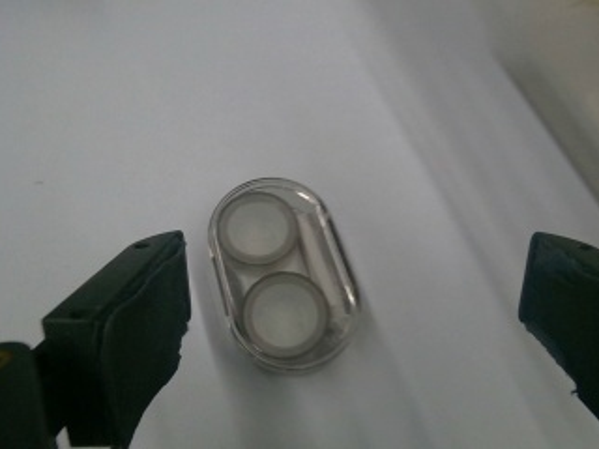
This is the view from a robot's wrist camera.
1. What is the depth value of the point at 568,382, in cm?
About 13.3 cm from the camera.
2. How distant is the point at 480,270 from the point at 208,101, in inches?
~5.1 in
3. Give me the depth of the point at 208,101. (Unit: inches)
That's 6.9 in.
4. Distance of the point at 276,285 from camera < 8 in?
yes
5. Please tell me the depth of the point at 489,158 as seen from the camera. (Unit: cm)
Approximately 17.1 cm.
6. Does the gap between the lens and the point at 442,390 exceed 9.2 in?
no
